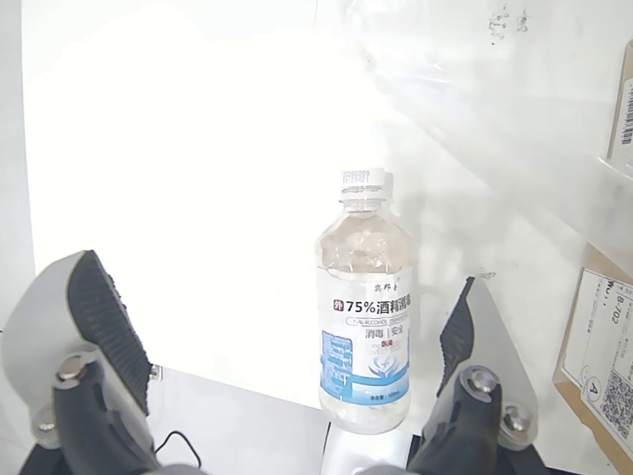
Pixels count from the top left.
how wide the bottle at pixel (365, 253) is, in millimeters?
It measures about 60 mm.
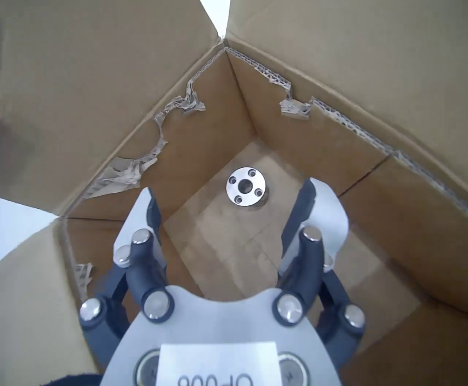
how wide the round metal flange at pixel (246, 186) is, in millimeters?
It measures about 53 mm.
